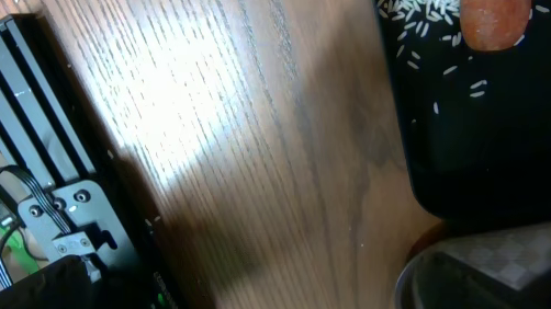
camera to point 332,235 distance pls
In mm, please.

250 mm.

What depth does the camera see point 419,42 at in mm?

198 mm.

Measure the straight-line distance from point 279,297 to point 349,147. In mm, please.

131 mm.

